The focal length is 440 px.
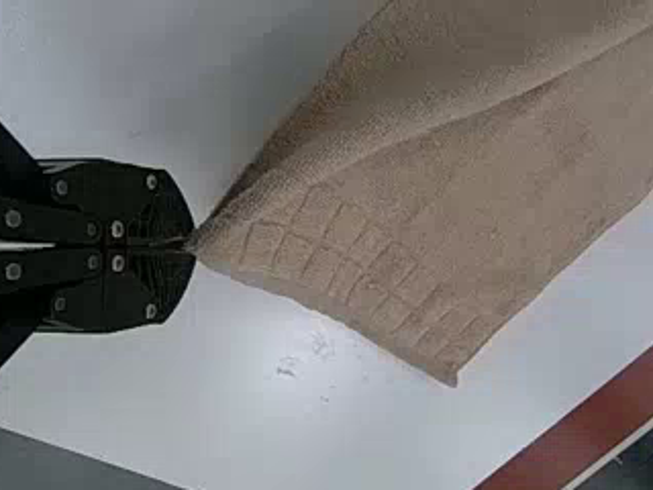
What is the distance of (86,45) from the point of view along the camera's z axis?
8.27 inches

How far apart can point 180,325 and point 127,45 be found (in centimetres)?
16.9

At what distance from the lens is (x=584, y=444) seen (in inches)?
88.93

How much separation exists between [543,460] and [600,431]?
1.135 feet

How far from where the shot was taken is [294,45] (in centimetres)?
23.3

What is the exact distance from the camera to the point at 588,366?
1.449 feet

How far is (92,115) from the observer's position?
0.22m

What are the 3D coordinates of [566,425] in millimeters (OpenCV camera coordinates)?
(1172, 884, 2109)

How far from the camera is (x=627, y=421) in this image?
228.4cm

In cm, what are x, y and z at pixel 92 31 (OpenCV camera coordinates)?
(-10.9, -9.9, 20.8)

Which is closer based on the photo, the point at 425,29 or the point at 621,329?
the point at 425,29

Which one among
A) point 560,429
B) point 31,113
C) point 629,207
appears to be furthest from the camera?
point 560,429

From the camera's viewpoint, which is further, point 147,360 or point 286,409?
point 286,409

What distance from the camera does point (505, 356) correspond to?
40.0 centimetres

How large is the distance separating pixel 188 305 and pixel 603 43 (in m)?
0.30

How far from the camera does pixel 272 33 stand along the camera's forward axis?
227 mm

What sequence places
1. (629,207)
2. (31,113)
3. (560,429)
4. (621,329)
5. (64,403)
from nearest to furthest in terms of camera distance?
(31,113), (64,403), (629,207), (621,329), (560,429)

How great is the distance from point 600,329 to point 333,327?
27.8 cm

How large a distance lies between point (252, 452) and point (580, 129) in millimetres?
356

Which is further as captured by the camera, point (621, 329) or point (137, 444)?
point (621, 329)

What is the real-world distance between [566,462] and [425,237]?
2.60m

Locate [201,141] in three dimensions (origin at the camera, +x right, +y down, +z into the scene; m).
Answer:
(-0.068, -0.056, 0.244)

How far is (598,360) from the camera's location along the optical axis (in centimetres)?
44.3
